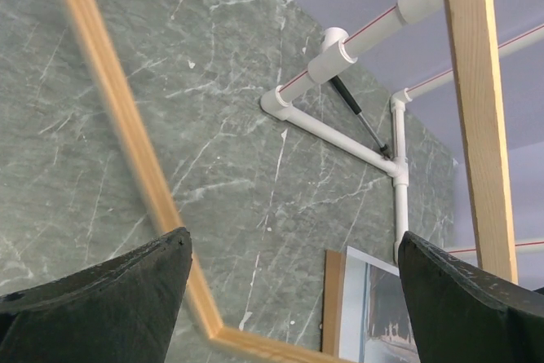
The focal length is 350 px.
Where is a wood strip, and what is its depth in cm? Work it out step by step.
Pixel: (471, 33)
Edge pixels: (463, 141), (504, 137)
Size in the image = sqrt((504 - 463)^2 + (141 - 137)^2) = 41 px
True size: about 2.0 cm
Distance from the camera = focal length * true size / size in the image = 350 * 2.0 / 41 = 17.1 cm
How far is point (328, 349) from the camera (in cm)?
55.0
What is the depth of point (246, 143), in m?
0.531
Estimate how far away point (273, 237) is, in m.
0.529
